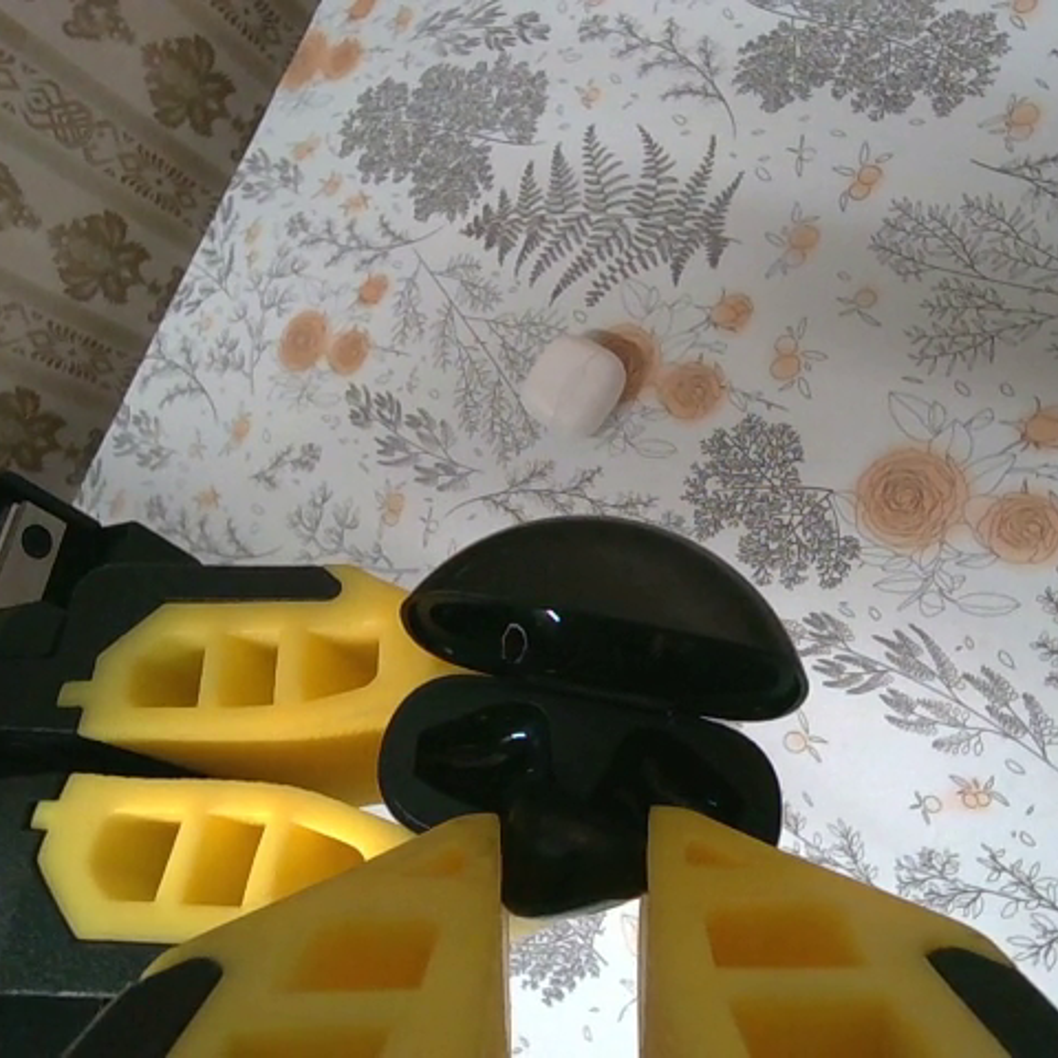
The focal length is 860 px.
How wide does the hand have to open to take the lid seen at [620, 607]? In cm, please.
2.0 cm.
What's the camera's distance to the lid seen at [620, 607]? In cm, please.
9.4 cm.
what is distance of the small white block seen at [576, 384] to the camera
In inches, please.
15.5 in.
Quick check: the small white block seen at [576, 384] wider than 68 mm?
No.
